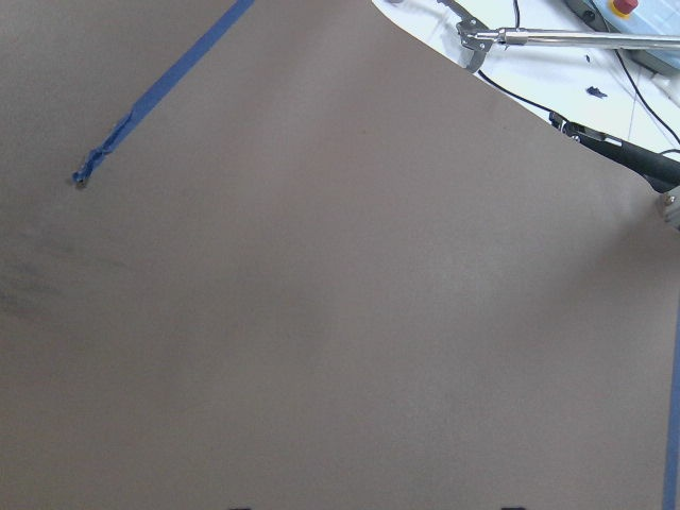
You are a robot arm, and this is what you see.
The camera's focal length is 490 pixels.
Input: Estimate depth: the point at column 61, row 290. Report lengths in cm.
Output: Maybe 24.2 cm.
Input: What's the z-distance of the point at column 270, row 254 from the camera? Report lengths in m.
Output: Looks like 0.285 m.
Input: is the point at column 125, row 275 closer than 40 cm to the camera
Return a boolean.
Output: True
